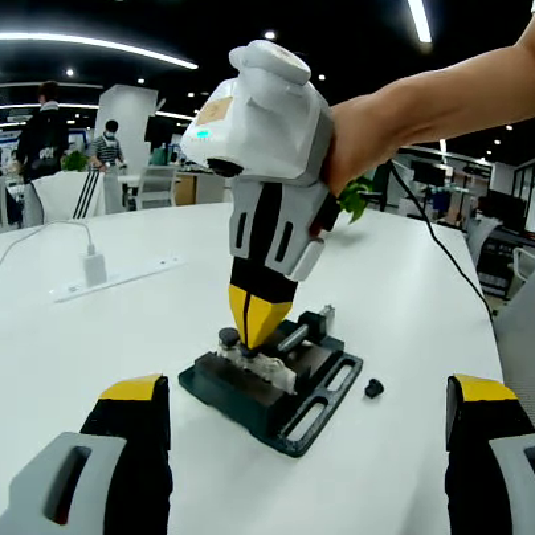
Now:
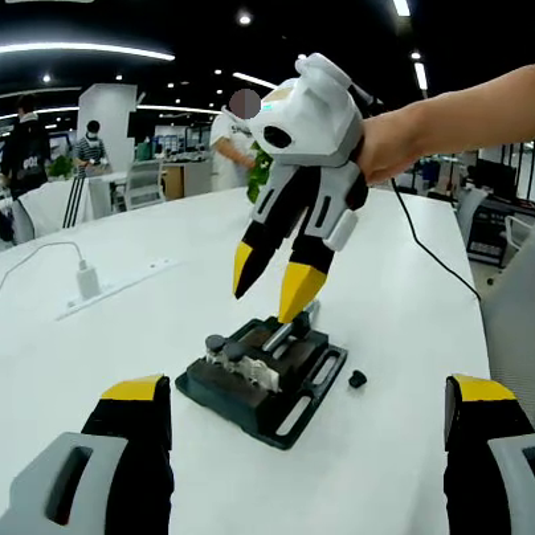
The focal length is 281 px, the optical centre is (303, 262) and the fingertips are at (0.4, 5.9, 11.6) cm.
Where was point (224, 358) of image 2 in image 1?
[237, 353]
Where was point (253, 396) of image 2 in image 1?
[266, 396]
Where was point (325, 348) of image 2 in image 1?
[340, 356]
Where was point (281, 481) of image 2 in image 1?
[288, 485]
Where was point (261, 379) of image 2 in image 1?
[275, 379]
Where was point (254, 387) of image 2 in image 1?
[267, 386]
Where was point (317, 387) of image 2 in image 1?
[332, 394]
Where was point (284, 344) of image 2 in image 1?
[298, 348]
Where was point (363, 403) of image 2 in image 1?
[378, 411]
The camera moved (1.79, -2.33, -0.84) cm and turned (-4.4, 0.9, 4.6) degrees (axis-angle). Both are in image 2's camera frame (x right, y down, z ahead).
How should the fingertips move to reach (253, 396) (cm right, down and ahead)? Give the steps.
Same point in image 1: (266, 396)
Lens distortion: too large to triangulate
Depth by eye ≈ 20.4 cm
Right of the camera ≈ -4.0 cm
Down from the camera ≈ 10.7 cm
From the fingertips = (right, down, depth) - fingertips = (-4.0, 10.7, 20.4) - (0.4, 5.9, 11.6) = (-4.4, 4.8, 8.8) cm
Would closing now pinch that exact spot? no
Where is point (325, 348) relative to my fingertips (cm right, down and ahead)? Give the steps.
Same point in image 1: (340, 356)
Lens distortion: small
Without the rotation = (340, 356) rotated by (4.4, -0.9, -4.6) degrees = (341, 329)
Parallax in y = 329 - 348 = -19 px
Pixels from centre = 329 - 262 = 67 px
Depth = (focal length · move down - pixels from centre · move ahead) / parallax = (281 · (-2.33) - 67 · (-0.84)) / (-19) = (-654.73 - (-56.28)) / (-19) = -598.45 / (-19) = 31.5 cm
Right of the camera ≈ 2.6 cm
Down from the camera ≈ 10.1 cm
From the fingertips = (right, down, depth) - fingertips = (2.6, 10.1, 31.5) - (0.4, 5.9, 11.6) = (2.2, 4.2, 19.9) cm
Would closing now pinch that exact spot? no
